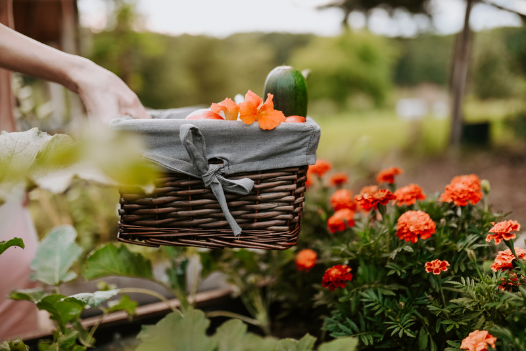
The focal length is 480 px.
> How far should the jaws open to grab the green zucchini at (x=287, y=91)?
7.2 centimeters
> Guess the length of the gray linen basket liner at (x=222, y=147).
29.2 centimeters
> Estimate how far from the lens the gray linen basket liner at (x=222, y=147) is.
68.3 centimeters
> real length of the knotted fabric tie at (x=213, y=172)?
16.9 centimeters
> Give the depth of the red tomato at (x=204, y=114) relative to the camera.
73.5 centimeters
